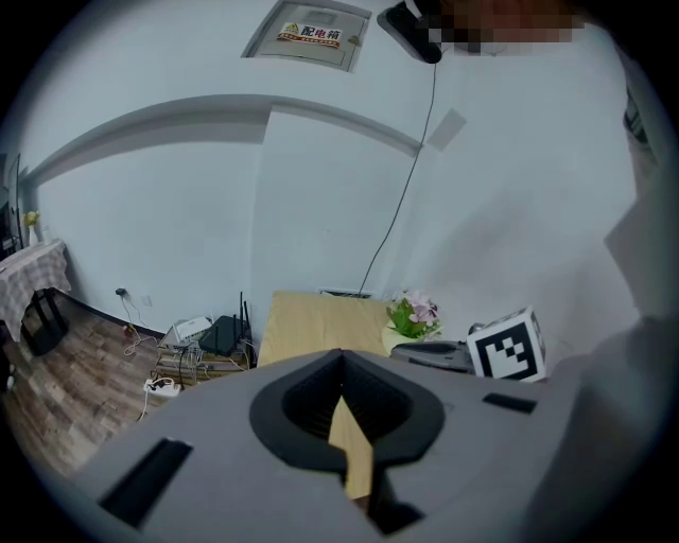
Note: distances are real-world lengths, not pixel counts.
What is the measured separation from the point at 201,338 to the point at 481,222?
1.297 metres

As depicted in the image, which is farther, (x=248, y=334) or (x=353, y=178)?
(x=248, y=334)

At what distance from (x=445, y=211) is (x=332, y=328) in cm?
66.6

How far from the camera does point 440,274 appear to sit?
610 millimetres

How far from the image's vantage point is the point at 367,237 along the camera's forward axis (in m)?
0.760

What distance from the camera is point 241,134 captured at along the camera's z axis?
0.534 meters

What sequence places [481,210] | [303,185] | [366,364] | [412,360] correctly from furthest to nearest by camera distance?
[303,185]
[481,210]
[412,360]
[366,364]

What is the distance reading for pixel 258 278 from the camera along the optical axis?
0.724 meters

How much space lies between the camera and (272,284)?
754 millimetres

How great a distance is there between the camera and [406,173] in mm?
670

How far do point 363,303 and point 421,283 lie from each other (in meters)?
0.300

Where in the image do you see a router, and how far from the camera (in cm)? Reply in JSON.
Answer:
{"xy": [216, 338], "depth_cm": 64.5}

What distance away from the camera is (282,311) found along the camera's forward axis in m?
0.510

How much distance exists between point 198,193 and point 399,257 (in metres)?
1.071

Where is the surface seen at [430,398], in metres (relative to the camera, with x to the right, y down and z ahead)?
(0.037, 0.052, 0.050)

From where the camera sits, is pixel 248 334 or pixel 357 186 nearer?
pixel 357 186

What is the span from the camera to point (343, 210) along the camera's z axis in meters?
0.686

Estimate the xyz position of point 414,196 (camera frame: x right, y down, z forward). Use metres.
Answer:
(0.369, -0.367, 0.704)
